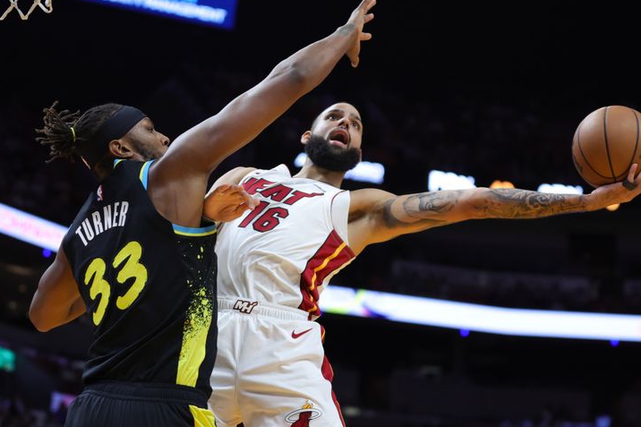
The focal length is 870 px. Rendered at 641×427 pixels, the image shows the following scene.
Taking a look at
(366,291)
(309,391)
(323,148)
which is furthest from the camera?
(366,291)

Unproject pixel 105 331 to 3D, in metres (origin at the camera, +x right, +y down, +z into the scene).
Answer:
(-0.68, 0.37, 2.73)

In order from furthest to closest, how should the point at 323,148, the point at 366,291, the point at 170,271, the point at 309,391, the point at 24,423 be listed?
the point at 366,291 → the point at 24,423 → the point at 323,148 → the point at 309,391 → the point at 170,271

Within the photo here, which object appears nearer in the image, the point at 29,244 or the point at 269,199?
the point at 269,199

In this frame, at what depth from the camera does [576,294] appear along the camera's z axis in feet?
66.5

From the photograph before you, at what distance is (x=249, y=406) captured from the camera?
147 inches

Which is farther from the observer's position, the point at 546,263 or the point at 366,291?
the point at 546,263

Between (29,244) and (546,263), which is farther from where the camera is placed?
(546,263)

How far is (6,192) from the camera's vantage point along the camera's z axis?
14.5 m

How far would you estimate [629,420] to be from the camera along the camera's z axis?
20.1 meters

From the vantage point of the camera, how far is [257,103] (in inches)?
106

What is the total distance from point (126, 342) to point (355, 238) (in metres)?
1.73

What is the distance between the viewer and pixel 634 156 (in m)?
3.64

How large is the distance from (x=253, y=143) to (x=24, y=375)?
6524 millimetres

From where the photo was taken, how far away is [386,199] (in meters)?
4.23

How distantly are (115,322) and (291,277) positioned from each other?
1.34 meters

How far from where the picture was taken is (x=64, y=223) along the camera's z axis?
1478 centimetres

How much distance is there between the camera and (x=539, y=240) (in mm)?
21729

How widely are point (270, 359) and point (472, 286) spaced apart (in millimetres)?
17478

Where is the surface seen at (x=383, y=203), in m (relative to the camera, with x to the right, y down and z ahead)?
(0.31, -0.05, 4.21)

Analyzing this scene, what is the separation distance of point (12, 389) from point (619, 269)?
48.2ft

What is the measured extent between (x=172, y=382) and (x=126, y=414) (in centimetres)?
17

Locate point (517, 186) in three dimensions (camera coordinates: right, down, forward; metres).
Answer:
(3.96, -0.54, 17.51)
